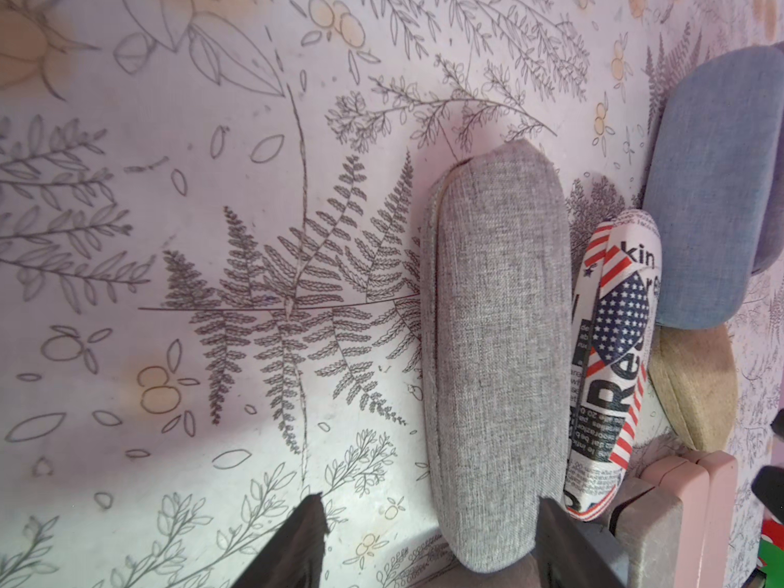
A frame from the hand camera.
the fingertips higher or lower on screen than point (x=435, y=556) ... higher
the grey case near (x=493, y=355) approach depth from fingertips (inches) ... 2
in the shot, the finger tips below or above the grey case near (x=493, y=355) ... below
